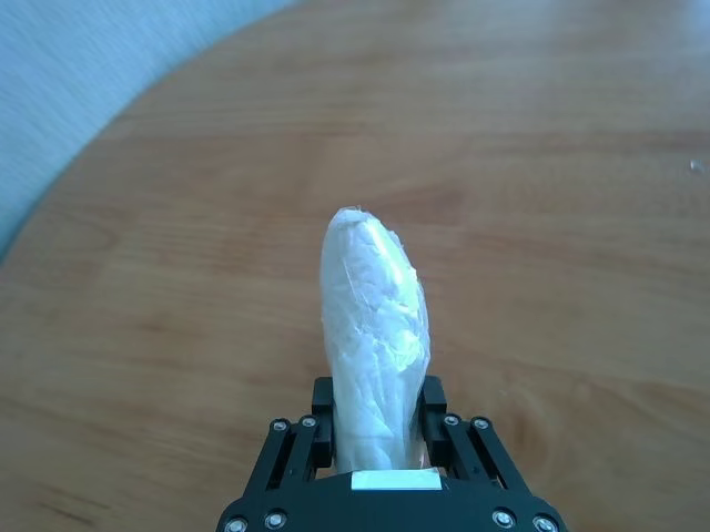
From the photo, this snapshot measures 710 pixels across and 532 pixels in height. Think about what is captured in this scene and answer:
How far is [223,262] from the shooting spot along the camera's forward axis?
281 millimetres

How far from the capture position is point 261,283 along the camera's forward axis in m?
0.26

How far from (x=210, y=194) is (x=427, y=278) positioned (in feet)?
0.58

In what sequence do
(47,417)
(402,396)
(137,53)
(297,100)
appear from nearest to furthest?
1. (402,396)
2. (47,417)
3. (297,100)
4. (137,53)

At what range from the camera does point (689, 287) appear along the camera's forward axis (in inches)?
7.79

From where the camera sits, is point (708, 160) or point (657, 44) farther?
point (657, 44)

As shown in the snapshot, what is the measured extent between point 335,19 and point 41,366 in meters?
0.37

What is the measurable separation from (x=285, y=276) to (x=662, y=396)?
7.62 inches

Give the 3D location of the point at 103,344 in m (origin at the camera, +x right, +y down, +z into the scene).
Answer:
(-0.154, 0.046, 0.270)

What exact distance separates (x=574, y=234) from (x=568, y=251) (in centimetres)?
1.1

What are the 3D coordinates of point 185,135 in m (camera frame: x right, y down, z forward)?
(-0.139, -0.115, 0.368)

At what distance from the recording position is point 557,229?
23.1cm

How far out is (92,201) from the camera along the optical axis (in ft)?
1.16

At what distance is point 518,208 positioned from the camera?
0.24 meters

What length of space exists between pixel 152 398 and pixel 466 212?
20.6 cm

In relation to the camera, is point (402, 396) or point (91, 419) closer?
point (402, 396)

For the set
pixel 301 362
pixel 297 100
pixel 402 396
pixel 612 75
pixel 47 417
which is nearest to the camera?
pixel 402 396

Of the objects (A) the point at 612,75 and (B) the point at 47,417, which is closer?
(B) the point at 47,417

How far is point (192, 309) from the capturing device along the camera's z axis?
267mm

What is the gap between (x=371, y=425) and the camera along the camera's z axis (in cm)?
14.8

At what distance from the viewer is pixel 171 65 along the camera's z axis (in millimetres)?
450

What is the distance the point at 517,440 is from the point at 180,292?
0.691ft

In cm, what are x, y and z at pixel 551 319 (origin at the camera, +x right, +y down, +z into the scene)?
(9.6, 2.3, 20.6)
